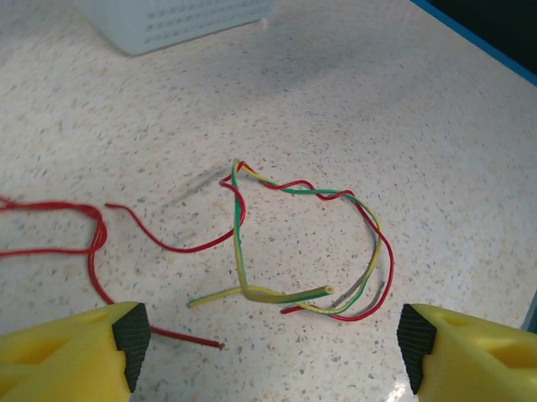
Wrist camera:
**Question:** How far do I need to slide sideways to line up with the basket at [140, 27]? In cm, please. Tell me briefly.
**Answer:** My estimate is 11.3 centimeters to the left.

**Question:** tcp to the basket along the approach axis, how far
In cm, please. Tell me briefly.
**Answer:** Close to 23.9 centimeters.

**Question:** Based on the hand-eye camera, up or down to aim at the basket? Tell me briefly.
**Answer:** Direction: up.

